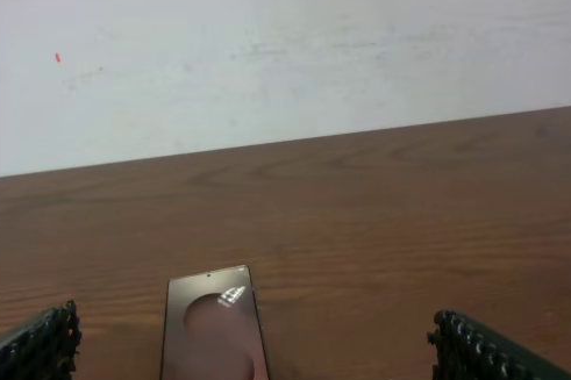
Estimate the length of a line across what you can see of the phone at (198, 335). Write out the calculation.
Real size ≈ 7.8 cm
Edge pixels: (164, 335), (261, 335)
Size in the image = 261 - 164 = 97 px
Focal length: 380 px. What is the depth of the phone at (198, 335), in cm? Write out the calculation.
Distance from the camera = focal length * real size / size in the image = 380 * 7.8 / 97 = 30.6 cm
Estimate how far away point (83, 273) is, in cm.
37.3
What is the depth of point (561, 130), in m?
0.592
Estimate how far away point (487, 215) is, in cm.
41.3
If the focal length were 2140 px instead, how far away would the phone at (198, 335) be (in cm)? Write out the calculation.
Distance from the camera = focal length * real size / size in the image = 2140 * 7.8 / 97 = 172.1 cm
